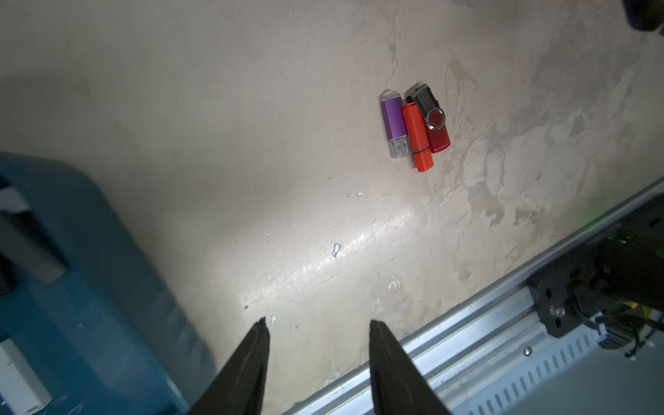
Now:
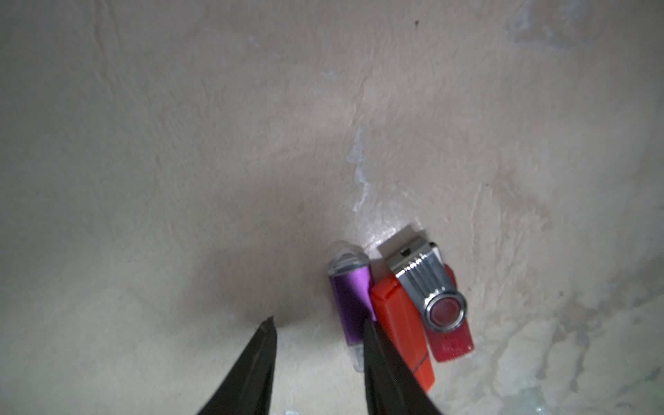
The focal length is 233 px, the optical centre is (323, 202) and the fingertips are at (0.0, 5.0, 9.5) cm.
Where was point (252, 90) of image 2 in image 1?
[349, 15]
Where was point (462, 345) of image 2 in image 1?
[444, 142]
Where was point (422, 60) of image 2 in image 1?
[418, 8]
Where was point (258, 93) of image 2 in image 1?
[352, 17]
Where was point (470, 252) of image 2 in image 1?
[444, 99]
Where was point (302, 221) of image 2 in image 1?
[368, 78]
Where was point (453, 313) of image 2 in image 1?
[439, 119]
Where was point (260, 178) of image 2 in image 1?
[351, 56]
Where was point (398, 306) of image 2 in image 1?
[415, 113]
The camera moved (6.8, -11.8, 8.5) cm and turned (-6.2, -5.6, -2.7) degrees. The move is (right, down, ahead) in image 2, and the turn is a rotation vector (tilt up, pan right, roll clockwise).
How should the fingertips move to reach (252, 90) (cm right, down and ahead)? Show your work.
In image 1: (349, 15)
Lens distortion: small
With the camera's turn undone = (349, 15) rotated by (6.2, 5.6, 2.7) degrees = (387, -33)
Shift in x = 387 - 252 = 135 px
Pixels from centre = 387 - 323 = 64 px
Depth = (focal length * move right - pixels from centre * move ahead) / shift = (233 * 6.8 - 64 * 8.5) / 135 = (1584.4 - 544) / 135 = 1040.4 / 135 = 7.7 cm
Right of the camera ~ -2.3 cm
Down from the camera ~ -3.5 cm
From the fingertips = (right, down, depth) - fingertips = (-2.3, -3.5, 7.7) - (0.0, 5.0, 9.5) = (-2.3, -8.5, -1.8) cm
Would closing now pinch that exact spot? no
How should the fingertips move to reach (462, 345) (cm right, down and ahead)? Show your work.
In image 1: (444, 142)
Lens distortion: small
With the camera's turn undone = (444, 142) rotated by (6.2, 5.6, 2.7) degrees = (483, 117)
Shift in y = 117 - 345 = -228 px
Pixels from centre = 117 - 202 = -85 px
Depth = (focal length * move down - pixels from centre * move ahead) / shift = (233 * (-11.8) - (-85) * 8.5) / (-228) = (-2749.4 - (-722.5)) / (-228) = -2026.9 / (-228) = 8.9 cm
Right of the camera ~ 5.4 cm
Down from the camera ~ 5.2 cm
From the fingertips = (right, down, depth) - fingertips = (5.4, 5.2, 8.9) - (0.0, 5.0, 9.5) = (5.4, 0.2, -0.6) cm
Would closing now pinch that exact spot? no
